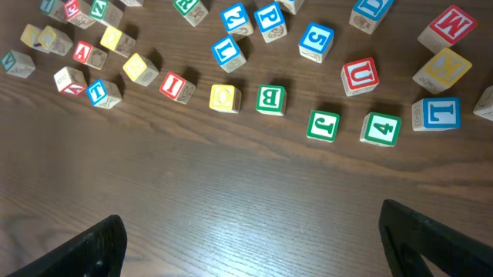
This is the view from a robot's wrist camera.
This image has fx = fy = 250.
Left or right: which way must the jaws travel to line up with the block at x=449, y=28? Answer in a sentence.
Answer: Relative to my fingers, the block at x=449, y=28 is on my right.
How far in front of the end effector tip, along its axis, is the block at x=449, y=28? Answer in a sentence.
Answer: Along the gripper's pointing direction, the block at x=449, y=28 lies ahead of the fingertips by 195 mm.
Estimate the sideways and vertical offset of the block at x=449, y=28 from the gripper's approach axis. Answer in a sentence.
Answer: In the end effector's frame, pointing the fingers straight at the block at x=449, y=28 calls for a shift of 200 mm right and 68 mm up.
